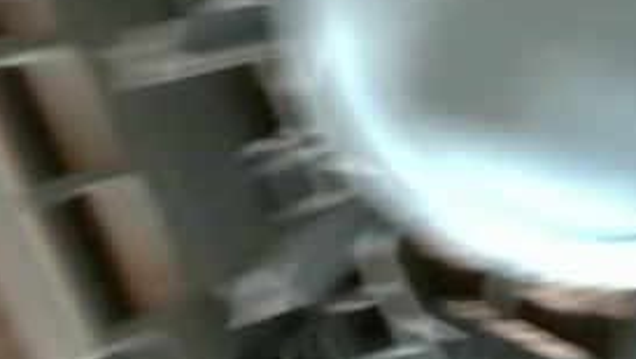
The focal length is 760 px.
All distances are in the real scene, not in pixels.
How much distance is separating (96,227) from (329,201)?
76 millimetres

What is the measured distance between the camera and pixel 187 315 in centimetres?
20.5

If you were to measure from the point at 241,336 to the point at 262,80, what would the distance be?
0.081 meters

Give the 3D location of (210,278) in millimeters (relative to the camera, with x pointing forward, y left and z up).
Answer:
(215, 31, -28)

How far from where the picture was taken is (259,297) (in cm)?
16.0

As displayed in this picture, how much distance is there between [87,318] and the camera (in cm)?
18.0

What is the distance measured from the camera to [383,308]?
0.779 ft

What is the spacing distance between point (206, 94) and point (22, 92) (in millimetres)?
64

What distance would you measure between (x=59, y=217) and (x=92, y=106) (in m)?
0.036

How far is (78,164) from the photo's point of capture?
7.62 inches

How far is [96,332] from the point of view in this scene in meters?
0.181

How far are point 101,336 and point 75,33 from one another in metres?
0.083

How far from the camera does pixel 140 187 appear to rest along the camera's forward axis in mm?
206

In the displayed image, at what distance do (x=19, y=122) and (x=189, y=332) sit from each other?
7.1cm

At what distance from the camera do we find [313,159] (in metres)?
0.237

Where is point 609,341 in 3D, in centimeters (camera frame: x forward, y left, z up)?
(22.0, -8.1, -4.5)

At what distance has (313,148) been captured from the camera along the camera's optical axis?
0.236 m

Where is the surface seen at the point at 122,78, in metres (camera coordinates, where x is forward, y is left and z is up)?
(0.213, 0.056, 0.029)
